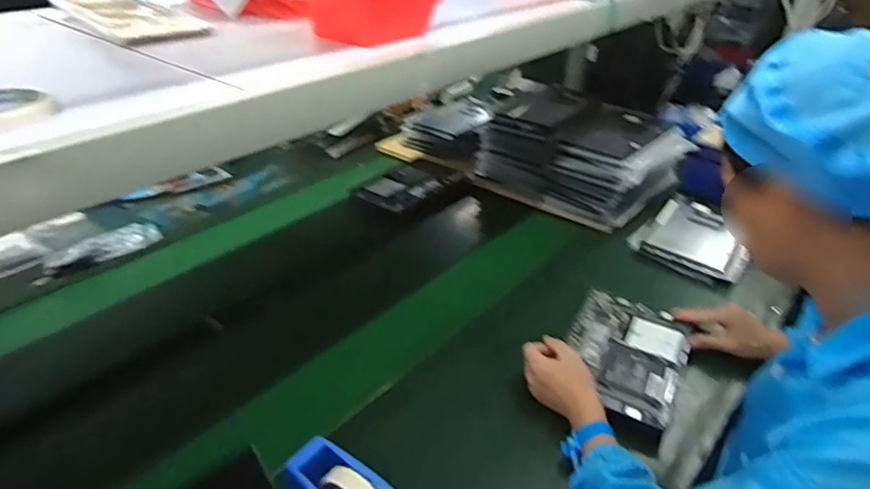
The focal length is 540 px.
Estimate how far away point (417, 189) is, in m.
1.293
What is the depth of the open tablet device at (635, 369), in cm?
83.1
